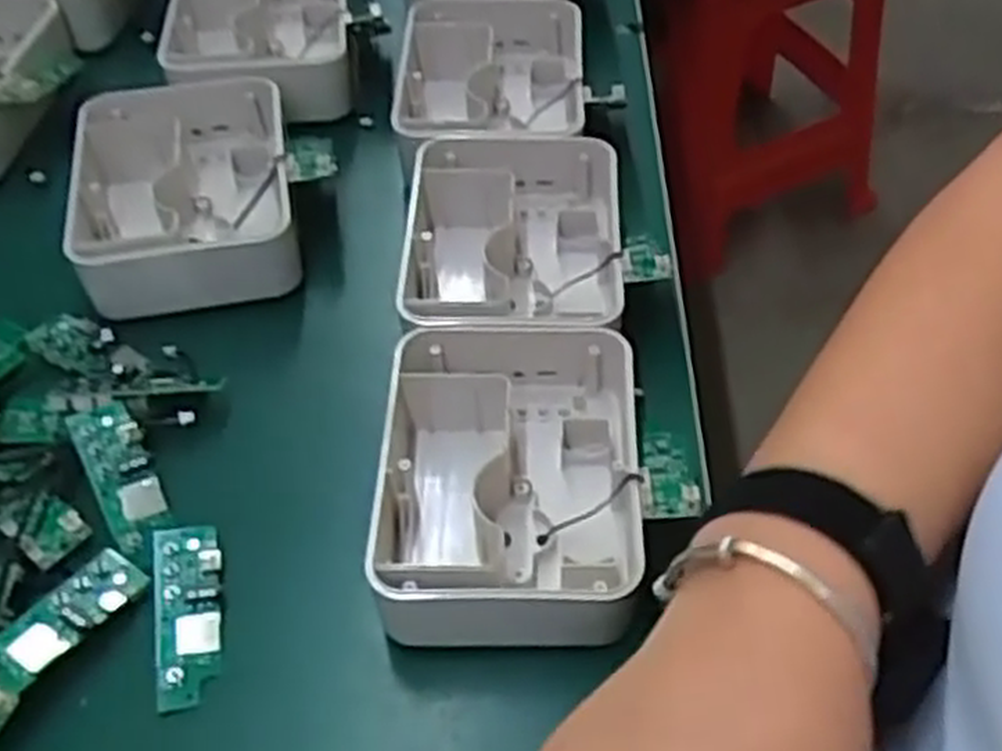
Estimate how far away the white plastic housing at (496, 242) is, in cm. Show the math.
Edge pixels: (402, 241), (621, 239)
Real span ~ 10.8 cm
Span in the image = sqrt((621 - 402)**2 + (241 - 239)**2) = 219 px
Focal length ~ 1030 px
Distance = focal length * real span / span in the image = 1030 * 10.8 / 219 = 50.8 cm
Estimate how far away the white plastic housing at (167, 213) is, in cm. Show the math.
Edge pixels: (181, 84), (181, 313)
Real span ~ 11.5 cm
Span in the image = 313 - 84 = 229 px
Distance = focal length * real span / span in the image = 1030 * 11.5 / 229 = 51.7 cm
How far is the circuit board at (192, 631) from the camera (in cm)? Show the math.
Edge pixels: (186, 527), (189, 709)
Real span ~ 6.9 cm
Span in the image = sqrt((189 - 186)**2 + (709 - 527)**2) = 182 px
Distance = focal length * real span / span in the image = 1030 * 6.9 / 182 = 39.0 cm
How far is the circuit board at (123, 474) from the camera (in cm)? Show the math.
Edge pixels: (84, 412), (148, 565)
Real span ~ 6.8 cm
Span in the image = sqrt((148 - 84)**2 + (565 - 412)**2) = 166 px
Distance = focal length * real span / span in the image = 1030 * 6.8 / 166 = 42.2 cm
